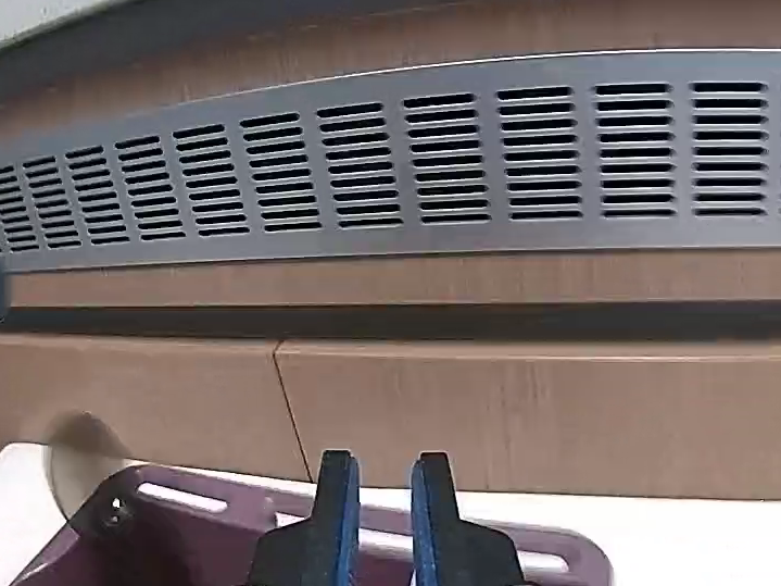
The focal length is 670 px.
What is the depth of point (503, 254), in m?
0.278
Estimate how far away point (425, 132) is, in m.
0.263
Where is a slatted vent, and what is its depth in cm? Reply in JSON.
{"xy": [672, 149], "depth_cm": 23.5}
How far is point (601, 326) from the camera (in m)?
0.288
